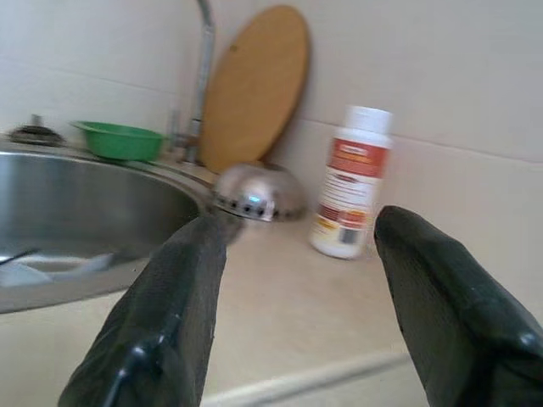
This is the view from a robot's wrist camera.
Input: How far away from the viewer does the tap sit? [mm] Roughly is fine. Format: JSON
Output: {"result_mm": 600}
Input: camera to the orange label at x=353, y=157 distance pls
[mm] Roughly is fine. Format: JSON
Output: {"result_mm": 307}
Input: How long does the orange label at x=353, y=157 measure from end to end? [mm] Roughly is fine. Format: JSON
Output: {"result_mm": 48}
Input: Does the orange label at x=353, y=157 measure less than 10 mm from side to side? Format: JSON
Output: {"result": false}
